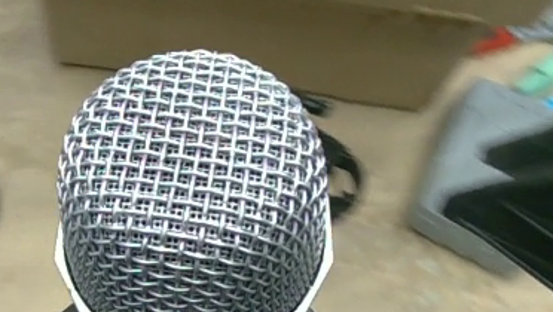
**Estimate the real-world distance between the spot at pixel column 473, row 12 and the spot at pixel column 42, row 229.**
398 millimetres

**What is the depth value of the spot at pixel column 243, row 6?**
575 millimetres

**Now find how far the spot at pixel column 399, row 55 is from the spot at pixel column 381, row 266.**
201 millimetres

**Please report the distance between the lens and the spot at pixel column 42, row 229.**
546 millimetres

